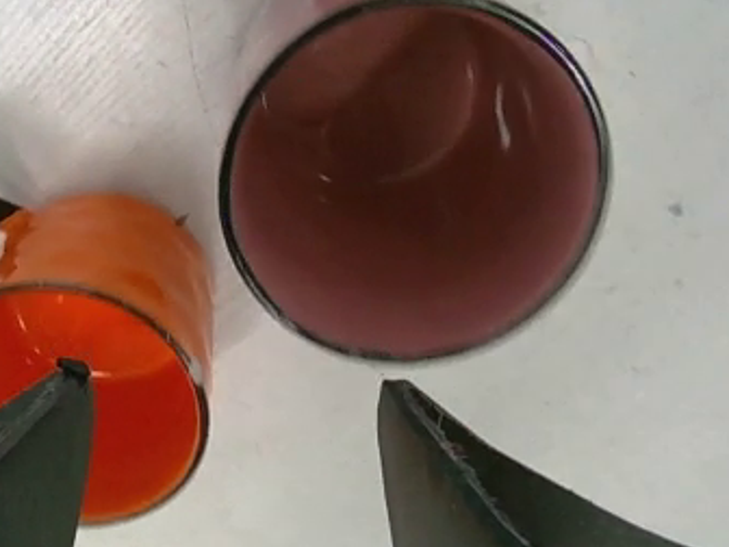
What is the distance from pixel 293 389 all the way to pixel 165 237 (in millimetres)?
94

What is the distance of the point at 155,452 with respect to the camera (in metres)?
0.28

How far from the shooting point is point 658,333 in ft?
1.16

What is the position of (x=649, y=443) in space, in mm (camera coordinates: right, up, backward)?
(120, -73, -377)

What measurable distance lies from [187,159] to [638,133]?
0.16 m

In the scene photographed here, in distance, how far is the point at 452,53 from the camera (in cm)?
28.7

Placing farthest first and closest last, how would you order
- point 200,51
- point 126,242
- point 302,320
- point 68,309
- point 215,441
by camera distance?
point 215,441 → point 68,309 → point 200,51 → point 126,242 → point 302,320

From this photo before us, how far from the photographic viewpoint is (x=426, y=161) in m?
0.30

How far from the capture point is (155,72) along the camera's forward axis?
0.29 m

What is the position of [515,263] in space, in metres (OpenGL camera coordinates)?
(0.037, 0.002, -0.220)

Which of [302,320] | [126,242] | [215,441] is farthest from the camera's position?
[215,441]

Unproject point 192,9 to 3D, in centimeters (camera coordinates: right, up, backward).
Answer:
(-5.7, 8.7, -28.0)

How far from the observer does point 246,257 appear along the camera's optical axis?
0.636 ft

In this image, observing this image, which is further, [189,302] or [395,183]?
[395,183]

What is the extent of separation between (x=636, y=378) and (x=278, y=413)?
14.7cm

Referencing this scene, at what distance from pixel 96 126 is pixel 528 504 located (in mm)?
243

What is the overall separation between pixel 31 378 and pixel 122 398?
1.38 inches

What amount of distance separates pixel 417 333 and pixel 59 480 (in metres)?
0.11

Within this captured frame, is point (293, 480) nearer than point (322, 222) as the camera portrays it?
No

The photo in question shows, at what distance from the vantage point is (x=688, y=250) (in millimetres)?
338

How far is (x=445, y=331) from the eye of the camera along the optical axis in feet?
0.70

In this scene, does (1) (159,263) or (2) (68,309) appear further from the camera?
(2) (68,309)

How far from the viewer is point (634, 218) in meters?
0.33
